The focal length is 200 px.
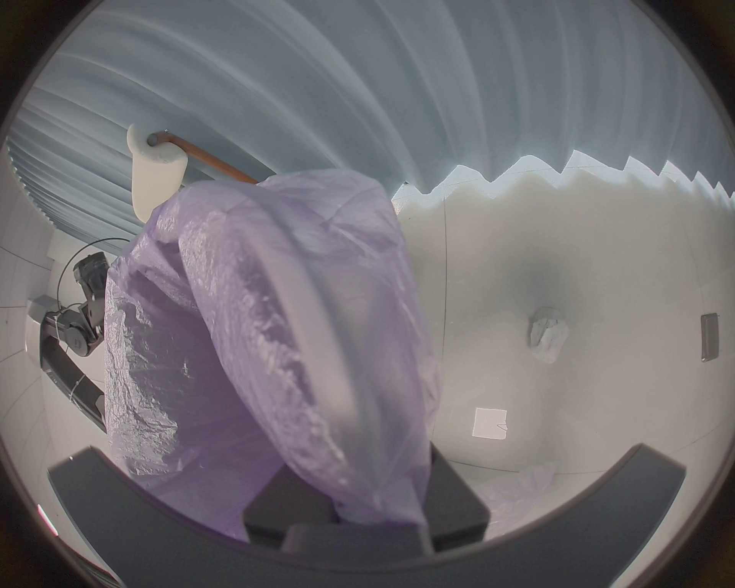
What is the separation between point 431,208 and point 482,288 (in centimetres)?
30.7

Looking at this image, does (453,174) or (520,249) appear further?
(453,174)

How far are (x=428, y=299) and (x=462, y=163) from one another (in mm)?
439

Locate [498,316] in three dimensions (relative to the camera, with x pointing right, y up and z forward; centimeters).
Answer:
(30.0, -5.0, 40.4)

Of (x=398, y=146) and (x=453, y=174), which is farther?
(x=453, y=174)

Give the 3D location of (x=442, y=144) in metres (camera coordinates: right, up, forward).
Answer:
(0.207, 0.415, 0.447)

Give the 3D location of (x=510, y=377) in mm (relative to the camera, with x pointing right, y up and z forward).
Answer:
(310, -178, 352)

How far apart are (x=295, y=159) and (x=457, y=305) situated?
2.115 ft

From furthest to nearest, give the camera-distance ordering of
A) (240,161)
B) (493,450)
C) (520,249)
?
(240,161) > (520,249) > (493,450)

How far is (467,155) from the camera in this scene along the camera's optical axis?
1.532 feet

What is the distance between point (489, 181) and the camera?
0.47 m

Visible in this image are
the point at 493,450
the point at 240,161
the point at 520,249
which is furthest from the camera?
the point at 240,161

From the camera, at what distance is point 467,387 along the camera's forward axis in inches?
15.73

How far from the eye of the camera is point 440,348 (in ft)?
1.53

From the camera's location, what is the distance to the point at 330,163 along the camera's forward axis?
59.9cm

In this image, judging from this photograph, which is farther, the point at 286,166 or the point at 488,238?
the point at 286,166

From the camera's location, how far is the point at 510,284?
0.40 m

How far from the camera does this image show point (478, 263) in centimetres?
45.9

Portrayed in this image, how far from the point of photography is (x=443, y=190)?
0.57m

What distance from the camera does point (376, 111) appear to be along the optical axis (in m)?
0.34

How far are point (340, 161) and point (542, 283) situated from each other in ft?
1.95

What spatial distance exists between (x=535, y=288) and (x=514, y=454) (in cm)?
37.0

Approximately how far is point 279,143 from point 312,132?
0.17 meters
